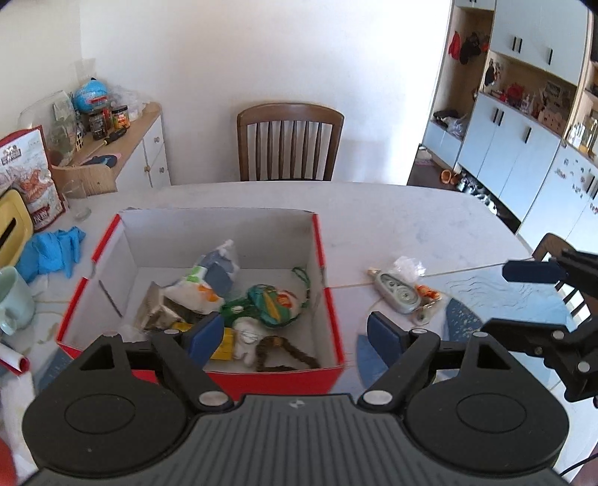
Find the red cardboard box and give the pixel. (333,318)
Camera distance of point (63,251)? approximately 14.4 inches
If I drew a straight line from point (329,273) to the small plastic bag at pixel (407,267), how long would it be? approximately 5.1 inches
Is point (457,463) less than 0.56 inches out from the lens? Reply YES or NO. NO
